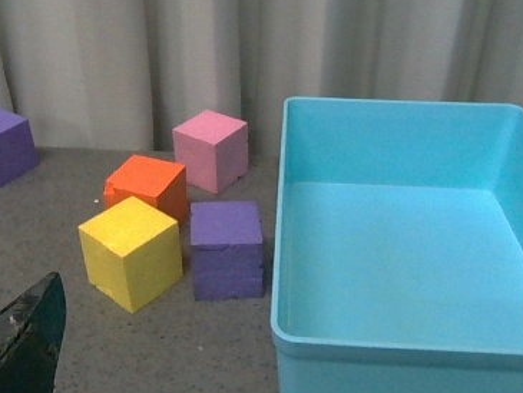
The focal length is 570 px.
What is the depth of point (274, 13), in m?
0.659
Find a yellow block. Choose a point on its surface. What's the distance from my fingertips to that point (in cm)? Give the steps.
Where the fingertips would meet: at (286, 288), depth ≈ 10.0 cm
Yellow block: at (131, 243), depth ≈ 45.0 cm
Forward = object depth − fingertip depth = 45.0 − 10.0 = 35.0 cm
Right of the fingertips ≈ -9.5 cm
Down from the fingertips ≈ 4.3 cm
Distance = √(forward² + right² + down²) = √(35.0² + (-9.5)² + 4.3²) = 36.5 cm
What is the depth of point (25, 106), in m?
0.720
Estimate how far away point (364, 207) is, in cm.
60.0
